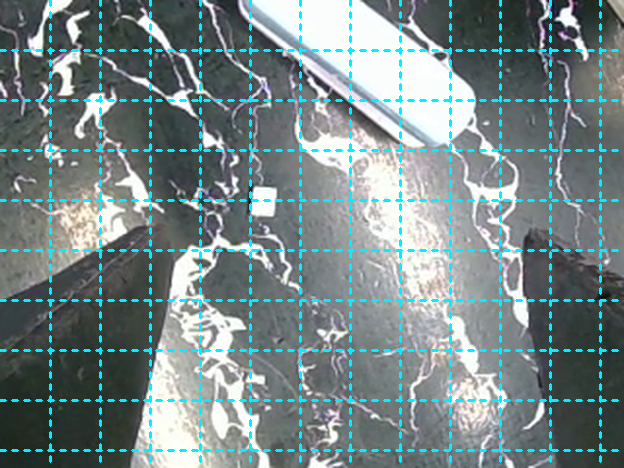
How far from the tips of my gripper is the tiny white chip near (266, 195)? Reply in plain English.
Roughly 183 millimeters.
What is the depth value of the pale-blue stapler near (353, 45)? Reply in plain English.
The depth is 293 millimeters.
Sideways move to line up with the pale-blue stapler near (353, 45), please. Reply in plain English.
From here, 2 millimeters to the right.
